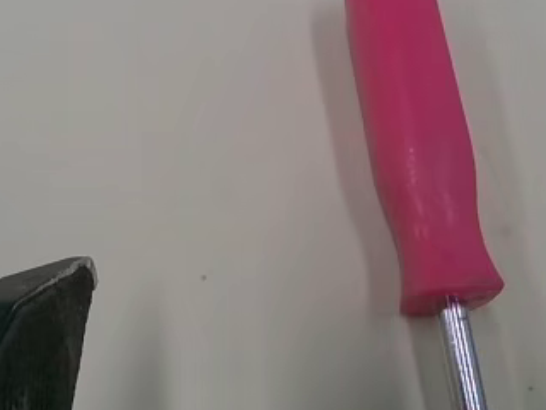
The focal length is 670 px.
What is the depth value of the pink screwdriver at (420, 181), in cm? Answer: 13.8
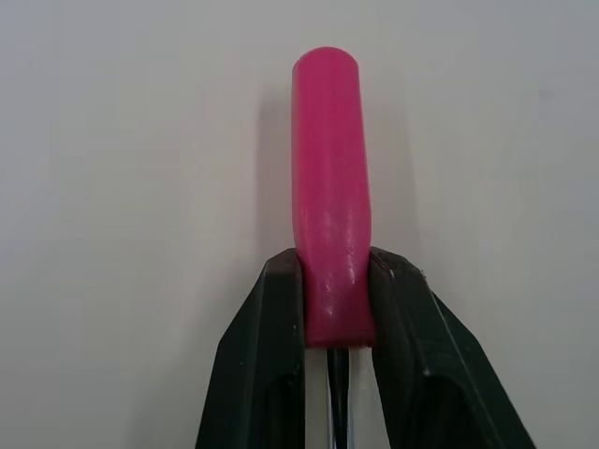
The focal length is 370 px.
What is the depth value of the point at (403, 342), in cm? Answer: 6.3
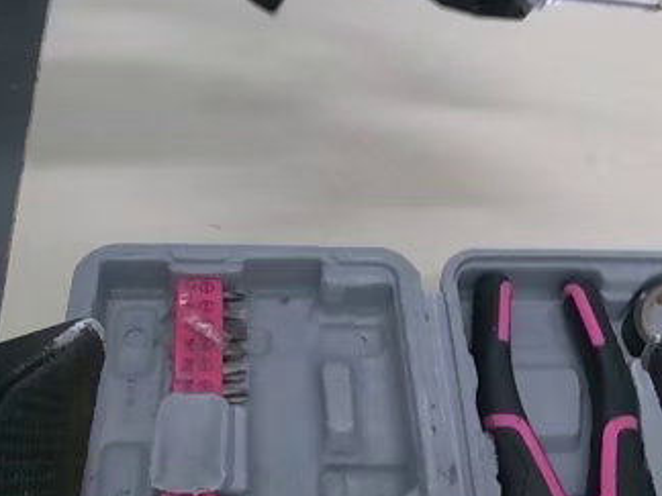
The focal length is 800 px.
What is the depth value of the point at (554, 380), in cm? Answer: 27.2
